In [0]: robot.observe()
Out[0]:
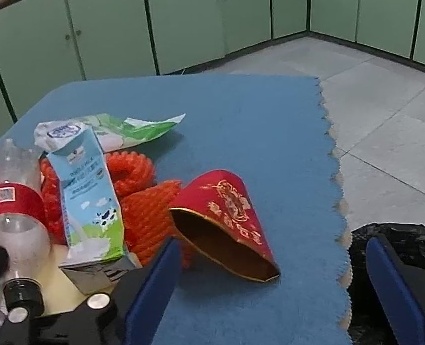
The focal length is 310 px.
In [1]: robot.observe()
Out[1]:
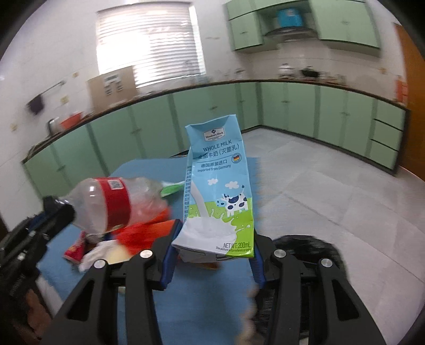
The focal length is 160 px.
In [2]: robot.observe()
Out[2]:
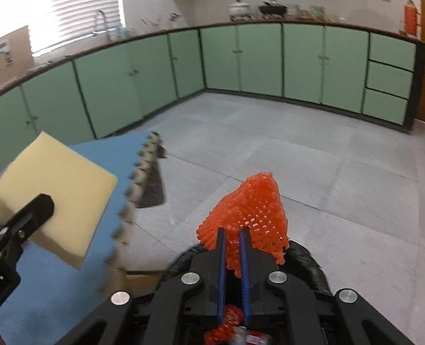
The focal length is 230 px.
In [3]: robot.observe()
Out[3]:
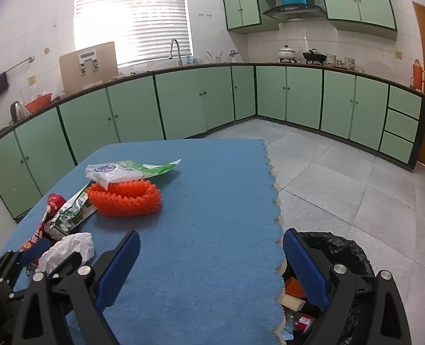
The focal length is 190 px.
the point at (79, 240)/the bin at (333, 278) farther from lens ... The point at (79, 240).
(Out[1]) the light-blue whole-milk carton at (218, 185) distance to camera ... 113 mm.
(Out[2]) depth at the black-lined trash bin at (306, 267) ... 400 mm.
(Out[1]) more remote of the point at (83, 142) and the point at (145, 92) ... The point at (145, 92).
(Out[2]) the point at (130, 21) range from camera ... 1969 mm.
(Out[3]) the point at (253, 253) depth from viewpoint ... 202 mm.
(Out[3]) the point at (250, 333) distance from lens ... 122 mm.
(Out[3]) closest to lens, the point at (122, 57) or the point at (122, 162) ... The point at (122, 162).
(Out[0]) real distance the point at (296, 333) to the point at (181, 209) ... 115 mm.
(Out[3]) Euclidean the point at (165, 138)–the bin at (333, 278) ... 1850 mm.
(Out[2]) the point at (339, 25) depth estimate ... 1275 mm.
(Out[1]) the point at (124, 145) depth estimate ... 1433 mm.
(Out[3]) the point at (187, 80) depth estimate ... 1665 mm.
